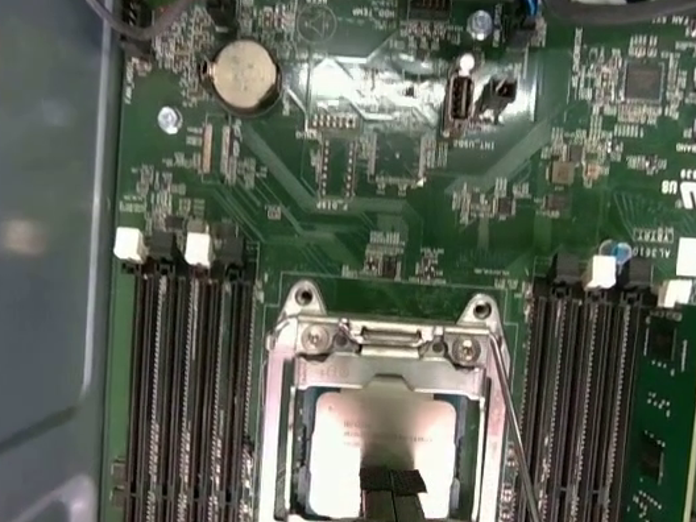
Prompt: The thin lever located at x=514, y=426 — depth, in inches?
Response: 6.3

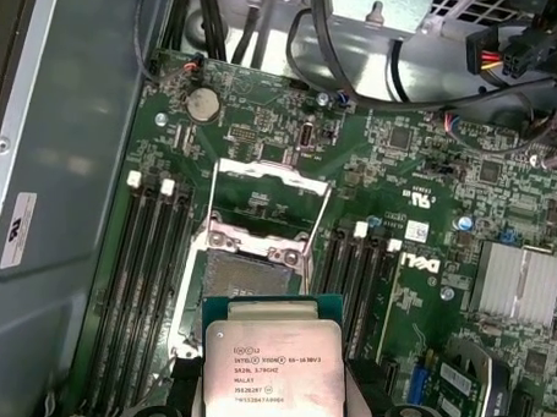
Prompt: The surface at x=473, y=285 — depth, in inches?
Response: 12.0

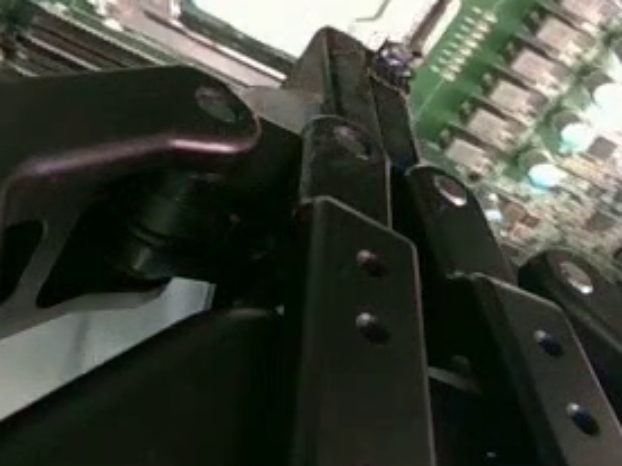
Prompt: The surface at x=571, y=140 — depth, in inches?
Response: 9.7

